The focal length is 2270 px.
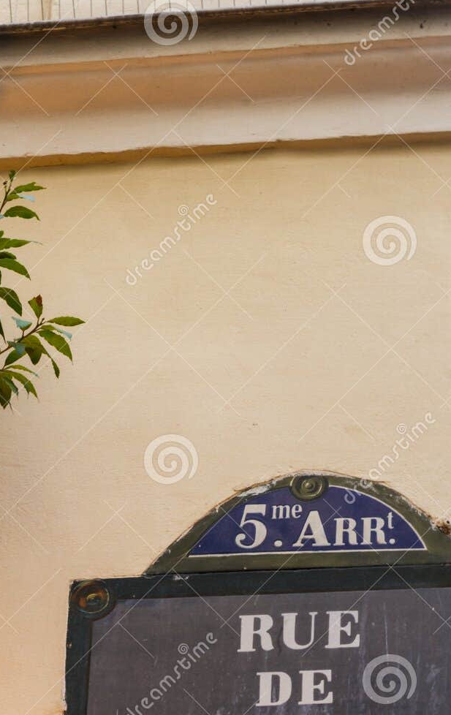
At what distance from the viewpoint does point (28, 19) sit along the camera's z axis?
918 centimetres

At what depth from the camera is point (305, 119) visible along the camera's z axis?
337 inches

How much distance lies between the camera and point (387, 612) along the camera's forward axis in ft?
24.8

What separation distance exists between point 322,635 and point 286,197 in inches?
69.9

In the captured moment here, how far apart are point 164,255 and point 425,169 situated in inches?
40.3

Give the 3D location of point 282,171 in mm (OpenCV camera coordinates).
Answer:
(215, -700, 8532)

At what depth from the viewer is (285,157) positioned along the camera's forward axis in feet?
28.1

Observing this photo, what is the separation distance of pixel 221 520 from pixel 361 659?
0.73 metres

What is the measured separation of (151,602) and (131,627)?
108 millimetres

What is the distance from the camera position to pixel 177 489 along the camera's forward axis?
8.00m

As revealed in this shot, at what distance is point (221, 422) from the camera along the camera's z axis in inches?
318

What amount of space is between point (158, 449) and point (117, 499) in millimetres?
235

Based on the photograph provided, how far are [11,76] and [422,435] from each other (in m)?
2.17

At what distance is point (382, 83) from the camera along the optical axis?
8.49 metres

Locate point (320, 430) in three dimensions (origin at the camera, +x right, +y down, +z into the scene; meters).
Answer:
(0.33, 0.26, 7.98)

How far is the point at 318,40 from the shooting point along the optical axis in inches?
332

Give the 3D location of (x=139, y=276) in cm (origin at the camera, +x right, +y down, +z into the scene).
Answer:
(-32, -30, 845)

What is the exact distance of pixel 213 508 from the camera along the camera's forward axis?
7919mm
